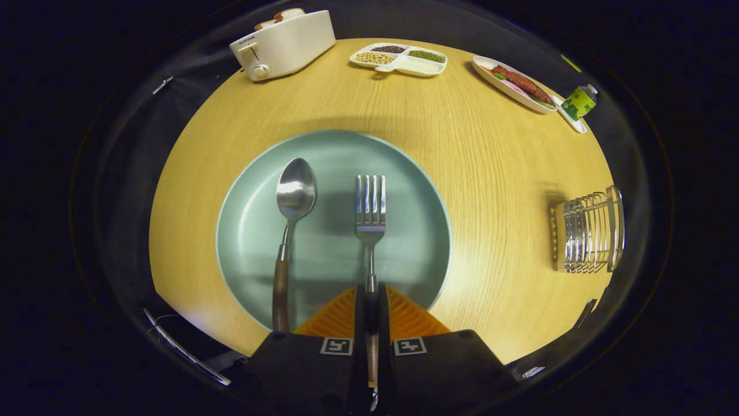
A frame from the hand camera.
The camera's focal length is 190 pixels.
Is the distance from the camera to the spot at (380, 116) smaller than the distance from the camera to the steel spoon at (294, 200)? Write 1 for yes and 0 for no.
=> 0
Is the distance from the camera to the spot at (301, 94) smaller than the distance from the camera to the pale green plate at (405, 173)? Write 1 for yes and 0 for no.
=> 0
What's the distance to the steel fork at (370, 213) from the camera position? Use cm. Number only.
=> 15.5
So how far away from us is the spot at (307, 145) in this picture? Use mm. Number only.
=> 158
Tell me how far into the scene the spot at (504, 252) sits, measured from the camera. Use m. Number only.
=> 0.157
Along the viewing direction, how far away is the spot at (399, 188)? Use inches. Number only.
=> 6.3
